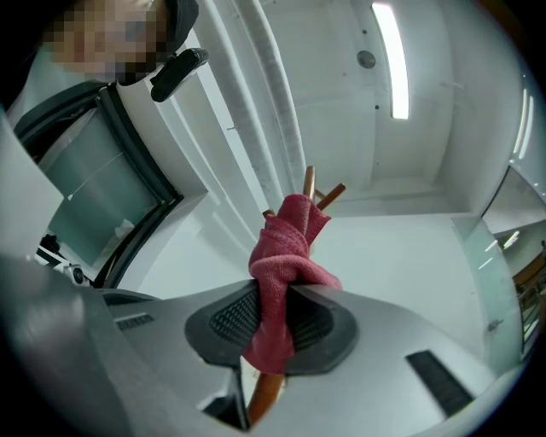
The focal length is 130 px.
[request] How far off is the red cloth at (281, 265) from whoever took this picture in centimeters?
[reply] 9.3 cm
[request] What distance separates the pole at (308, 184) from the camera in centimeters?
[reply] 31.8 cm
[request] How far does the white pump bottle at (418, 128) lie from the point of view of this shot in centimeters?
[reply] Not visible
